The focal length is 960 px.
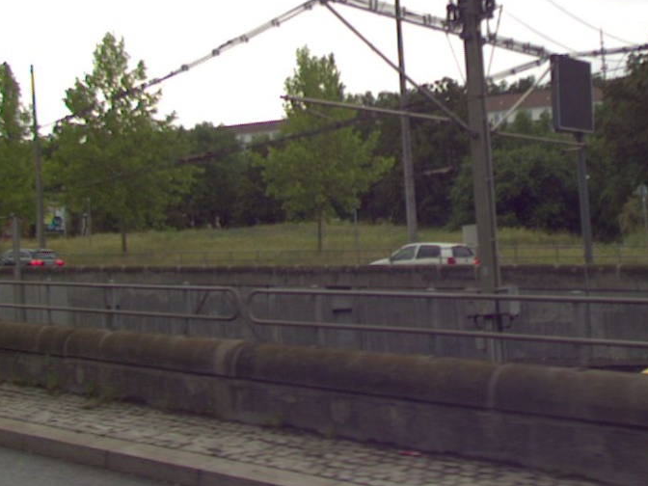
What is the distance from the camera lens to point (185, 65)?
16535 millimetres

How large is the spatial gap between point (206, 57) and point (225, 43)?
26.9 inches

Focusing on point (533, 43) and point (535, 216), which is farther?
point (535, 216)

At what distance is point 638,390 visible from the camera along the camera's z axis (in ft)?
55.6

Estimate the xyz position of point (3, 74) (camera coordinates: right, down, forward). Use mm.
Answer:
(-21736, -11203, 67125)

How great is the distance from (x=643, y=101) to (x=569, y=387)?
1464 inches

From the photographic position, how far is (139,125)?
57105 mm

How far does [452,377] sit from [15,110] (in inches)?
2033

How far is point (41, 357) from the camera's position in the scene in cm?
952

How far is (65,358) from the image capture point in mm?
9224

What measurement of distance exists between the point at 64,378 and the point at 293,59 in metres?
37.6

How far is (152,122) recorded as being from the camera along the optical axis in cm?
5727

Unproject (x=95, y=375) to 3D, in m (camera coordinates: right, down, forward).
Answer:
(-2.03, 1.16, 8.81)

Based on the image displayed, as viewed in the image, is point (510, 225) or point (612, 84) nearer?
point (612, 84)

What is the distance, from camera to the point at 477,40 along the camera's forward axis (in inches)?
670

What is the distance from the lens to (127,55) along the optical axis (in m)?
56.9

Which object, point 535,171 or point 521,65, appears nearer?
point 521,65

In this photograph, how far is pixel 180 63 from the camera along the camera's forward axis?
16.4 metres

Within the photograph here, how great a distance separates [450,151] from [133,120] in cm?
2384

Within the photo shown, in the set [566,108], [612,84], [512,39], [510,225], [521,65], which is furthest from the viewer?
[510,225]

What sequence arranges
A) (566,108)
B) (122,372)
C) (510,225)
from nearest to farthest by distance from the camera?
1. (122,372)
2. (566,108)
3. (510,225)

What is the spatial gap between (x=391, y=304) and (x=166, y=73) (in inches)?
435

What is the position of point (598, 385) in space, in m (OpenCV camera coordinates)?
(5.11, 2.57, 17.61)
